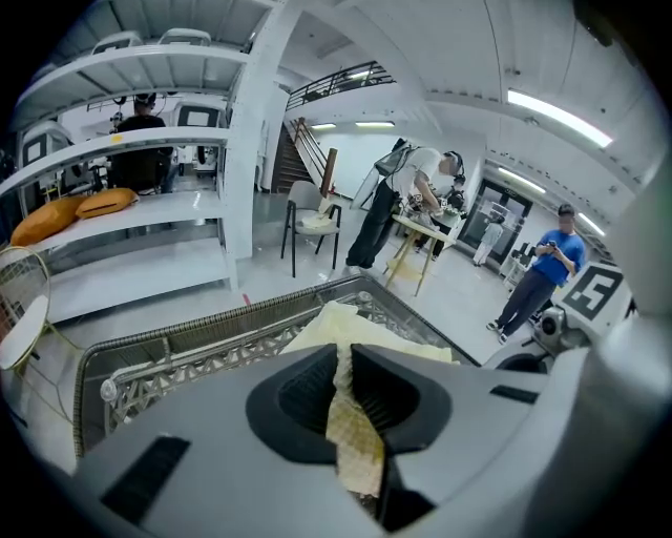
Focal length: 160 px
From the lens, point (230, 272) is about 0.98 m away.
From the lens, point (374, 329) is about 0.26 m away.
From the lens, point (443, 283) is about 2.12 m away.
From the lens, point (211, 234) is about 1.24 m away.
